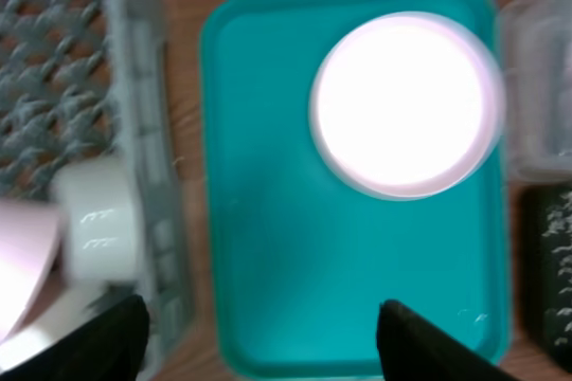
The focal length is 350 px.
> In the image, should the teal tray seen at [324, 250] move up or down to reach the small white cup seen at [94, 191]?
up
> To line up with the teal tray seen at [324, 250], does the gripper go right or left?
right
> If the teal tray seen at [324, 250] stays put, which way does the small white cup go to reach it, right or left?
right
